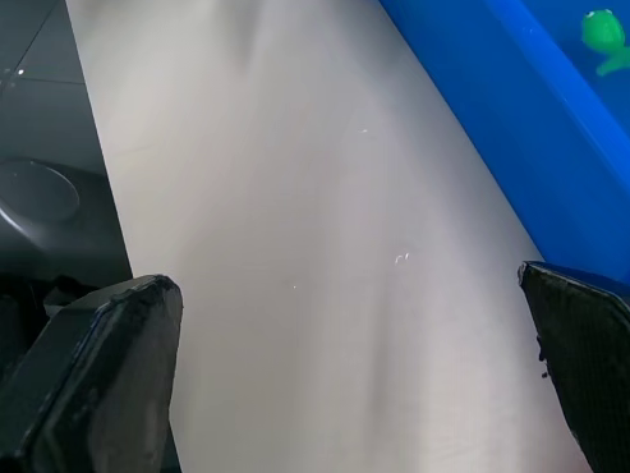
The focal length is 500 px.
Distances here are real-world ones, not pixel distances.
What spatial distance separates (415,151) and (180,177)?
0.11 m

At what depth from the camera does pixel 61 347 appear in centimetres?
6.2

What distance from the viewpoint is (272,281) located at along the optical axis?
205mm

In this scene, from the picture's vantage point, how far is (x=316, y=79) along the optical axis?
0.820 ft

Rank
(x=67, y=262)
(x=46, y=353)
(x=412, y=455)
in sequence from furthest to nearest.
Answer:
1. (x=67, y=262)
2. (x=412, y=455)
3. (x=46, y=353)

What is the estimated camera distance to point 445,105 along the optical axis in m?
0.23

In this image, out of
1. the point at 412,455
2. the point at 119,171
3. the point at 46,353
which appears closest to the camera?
the point at 46,353

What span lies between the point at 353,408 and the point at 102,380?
133 millimetres

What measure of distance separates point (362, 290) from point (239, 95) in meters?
0.12

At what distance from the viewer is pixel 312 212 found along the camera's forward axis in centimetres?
21.7

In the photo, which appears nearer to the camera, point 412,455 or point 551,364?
point 551,364

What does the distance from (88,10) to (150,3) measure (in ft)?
0.13

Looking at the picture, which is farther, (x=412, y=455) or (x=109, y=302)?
(x=412, y=455)

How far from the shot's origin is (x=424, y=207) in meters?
0.21

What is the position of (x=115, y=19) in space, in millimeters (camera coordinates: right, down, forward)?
(-116, -126, 290)

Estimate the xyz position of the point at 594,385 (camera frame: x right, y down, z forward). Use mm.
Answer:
(42, 22, 74)

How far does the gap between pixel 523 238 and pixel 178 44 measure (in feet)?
0.67

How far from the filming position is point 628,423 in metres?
0.07

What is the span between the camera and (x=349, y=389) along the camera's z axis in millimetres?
183

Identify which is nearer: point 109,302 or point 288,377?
point 109,302

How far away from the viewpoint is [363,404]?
0.592 ft

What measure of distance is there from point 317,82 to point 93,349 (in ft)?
0.69

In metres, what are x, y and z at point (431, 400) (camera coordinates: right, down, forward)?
(0.042, 0.060, 0.181)
